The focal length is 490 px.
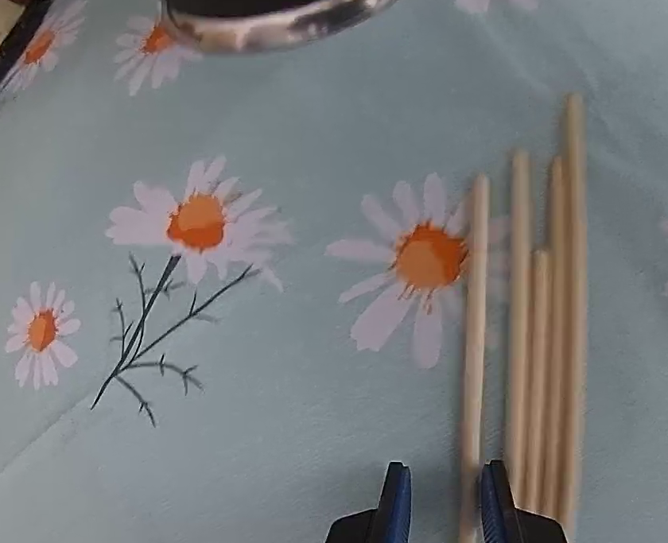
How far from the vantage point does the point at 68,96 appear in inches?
7.64

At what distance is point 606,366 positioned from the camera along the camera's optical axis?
11.7 cm

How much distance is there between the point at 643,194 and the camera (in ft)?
0.418

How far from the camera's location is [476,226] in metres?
0.136

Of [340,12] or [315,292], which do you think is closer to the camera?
[315,292]

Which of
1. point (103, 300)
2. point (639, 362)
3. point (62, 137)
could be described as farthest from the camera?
point (62, 137)

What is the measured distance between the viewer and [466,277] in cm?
13.2

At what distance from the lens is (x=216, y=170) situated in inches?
6.31

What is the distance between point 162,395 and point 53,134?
0.133 meters

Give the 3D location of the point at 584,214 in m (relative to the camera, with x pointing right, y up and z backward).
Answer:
(0.071, 0.019, -0.130)

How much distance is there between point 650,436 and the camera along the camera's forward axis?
10.9 centimetres

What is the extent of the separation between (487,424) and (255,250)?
8.4 cm

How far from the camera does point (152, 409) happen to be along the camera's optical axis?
0.143 metres

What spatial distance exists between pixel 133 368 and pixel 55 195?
0.086 meters

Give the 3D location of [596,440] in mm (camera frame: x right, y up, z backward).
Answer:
(70, -44, -112)

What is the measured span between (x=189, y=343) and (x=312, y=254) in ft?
0.151

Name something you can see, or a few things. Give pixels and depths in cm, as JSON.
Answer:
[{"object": "bench", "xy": [257, 397], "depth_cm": 13.7}]

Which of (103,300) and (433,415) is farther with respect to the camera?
(103,300)
